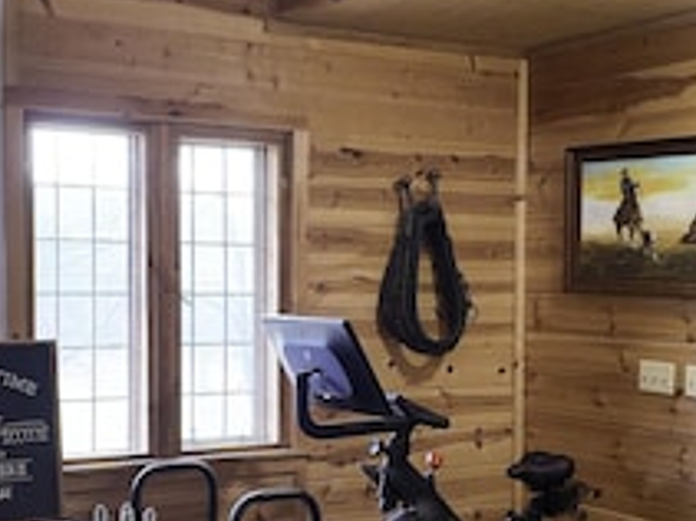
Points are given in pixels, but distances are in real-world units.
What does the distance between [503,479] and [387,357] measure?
0.83 metres

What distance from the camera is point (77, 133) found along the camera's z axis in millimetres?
4502

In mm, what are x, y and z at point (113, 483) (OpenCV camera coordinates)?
(-865, 821, 4430)

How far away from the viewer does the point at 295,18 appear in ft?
15.9

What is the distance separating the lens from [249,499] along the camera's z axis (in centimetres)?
367

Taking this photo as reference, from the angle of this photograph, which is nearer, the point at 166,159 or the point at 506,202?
the point at 166,159

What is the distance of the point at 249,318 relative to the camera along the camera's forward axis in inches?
194

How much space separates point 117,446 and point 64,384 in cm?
32

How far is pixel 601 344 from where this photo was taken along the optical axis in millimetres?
5136

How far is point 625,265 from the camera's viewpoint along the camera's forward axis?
16.4ft

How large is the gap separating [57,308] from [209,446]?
2.73 ft

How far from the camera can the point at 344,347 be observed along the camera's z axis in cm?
407

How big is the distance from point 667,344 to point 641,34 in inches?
48.6

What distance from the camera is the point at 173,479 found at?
15.0 ft

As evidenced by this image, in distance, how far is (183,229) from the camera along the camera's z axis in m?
4.72

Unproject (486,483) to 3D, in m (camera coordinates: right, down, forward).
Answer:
(0.60, 0.98, 5.38)

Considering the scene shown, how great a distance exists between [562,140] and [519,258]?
56 centimetres

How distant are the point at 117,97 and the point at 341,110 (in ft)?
3.23

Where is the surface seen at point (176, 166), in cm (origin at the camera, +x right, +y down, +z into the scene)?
(-66, -35, 465)
